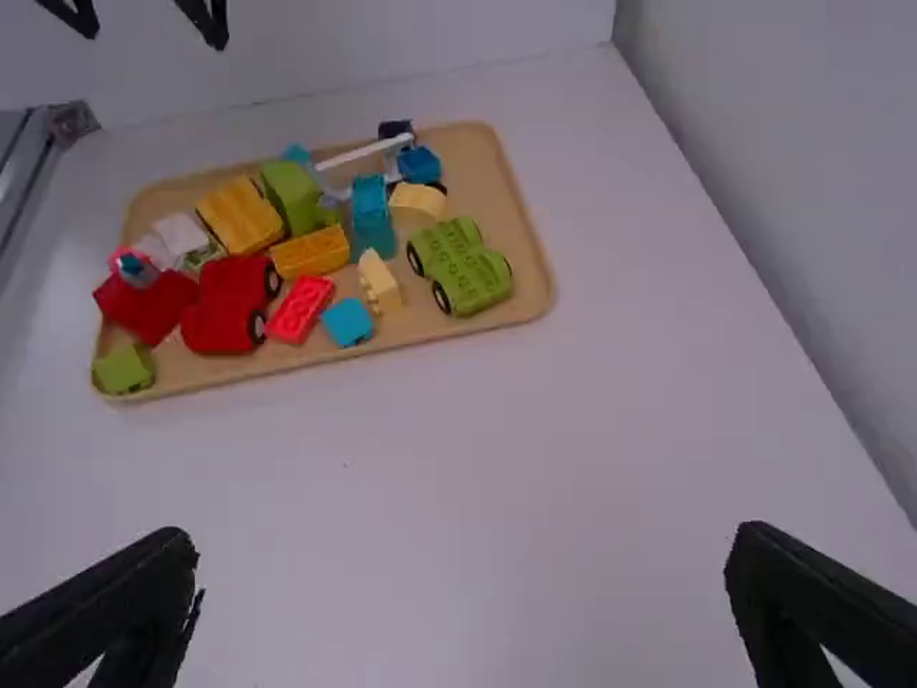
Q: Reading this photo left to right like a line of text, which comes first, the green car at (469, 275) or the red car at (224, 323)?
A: The red car.
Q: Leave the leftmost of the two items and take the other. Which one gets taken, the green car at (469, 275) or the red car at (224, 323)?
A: The green car.
